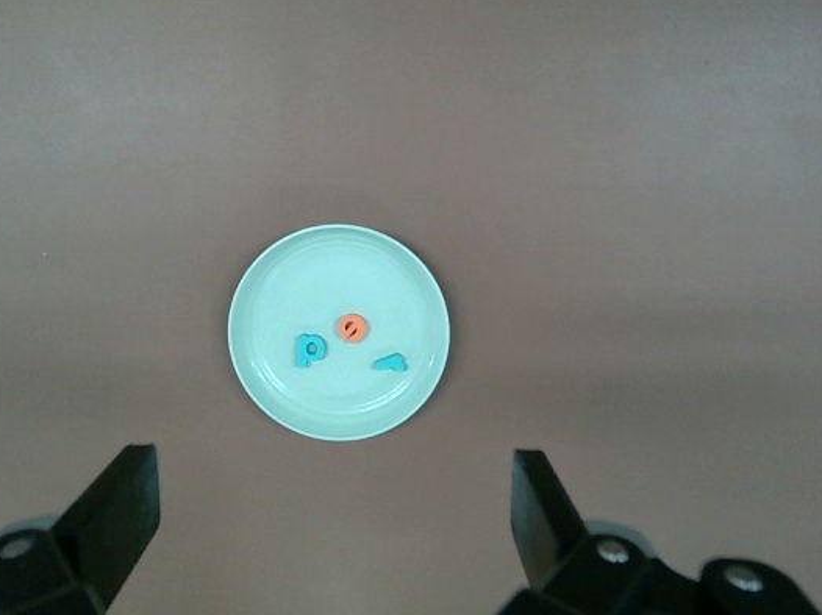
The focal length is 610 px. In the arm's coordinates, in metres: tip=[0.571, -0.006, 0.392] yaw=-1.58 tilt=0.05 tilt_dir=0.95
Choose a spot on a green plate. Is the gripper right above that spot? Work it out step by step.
Green plate: pixel (347, 389)
Where the gripper would land: (383, 272)
Error right in the image ≈ -0.035 m
Error up in the image ≈ -0.110 m
Image right, in the arm's axes = (cos(yaw), sin(yaw)) = (cos(-1.58), sin(-1.58)) = (-0.009, -1.000)
Image up, in the arm's axes = (-sin(yaw), cos(yaw)) = (1.000, -0.009)
Move = error right × image right + error up × image up = -0.035 × (-0.009, -1.000) + (-0.110) × (1.000, -0.009) = (-0.110, 0.036) m
New position = tip + move = (0.571, -0.006) + (-0.110, 0.036) = (0.461, 0.030) m
Distance to move = √((-0.110)² + 0.036²) = 0.116 m
Lined up (within 0.02 m)? 0.116 ≥ 0.02, so no
